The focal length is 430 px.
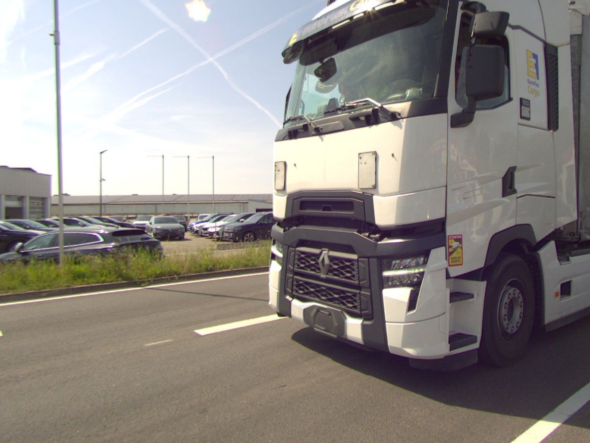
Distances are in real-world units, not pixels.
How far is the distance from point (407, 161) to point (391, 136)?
25 centimetres

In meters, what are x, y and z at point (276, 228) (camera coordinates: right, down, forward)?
(-0.19, 0.08, 4.87)

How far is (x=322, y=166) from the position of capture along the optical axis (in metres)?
4.14

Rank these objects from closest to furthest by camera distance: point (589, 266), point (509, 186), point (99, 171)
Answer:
1. point (509, 186)
2. point (589, 266)
3. point (99, 171)

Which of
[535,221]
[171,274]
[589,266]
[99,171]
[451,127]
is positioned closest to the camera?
[451,127]

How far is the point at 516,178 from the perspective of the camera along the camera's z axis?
391 cm

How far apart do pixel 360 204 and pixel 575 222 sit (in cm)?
293

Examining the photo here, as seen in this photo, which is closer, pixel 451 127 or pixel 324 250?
pixel 451 127

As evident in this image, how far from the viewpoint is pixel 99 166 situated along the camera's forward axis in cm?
4353

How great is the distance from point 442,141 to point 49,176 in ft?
212

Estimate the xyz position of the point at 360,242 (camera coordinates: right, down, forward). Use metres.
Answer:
(0.57, 0.17, 3.67)

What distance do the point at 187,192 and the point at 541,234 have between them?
43.5 meters

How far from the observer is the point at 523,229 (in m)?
3.91

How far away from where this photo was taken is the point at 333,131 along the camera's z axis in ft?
13.1

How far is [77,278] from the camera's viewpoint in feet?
26.6

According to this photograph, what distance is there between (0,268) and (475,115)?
813 centimetres

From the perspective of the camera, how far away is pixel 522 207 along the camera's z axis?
3936mm

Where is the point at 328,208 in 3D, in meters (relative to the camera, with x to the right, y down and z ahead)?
(0.34, -0.12, 4.23)

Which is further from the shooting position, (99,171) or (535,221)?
(99,171)

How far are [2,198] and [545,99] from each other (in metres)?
56.4

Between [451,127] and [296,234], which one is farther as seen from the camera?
[296,234]

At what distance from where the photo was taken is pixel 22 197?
53403 millimetres

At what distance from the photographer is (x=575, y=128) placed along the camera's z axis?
471 cm
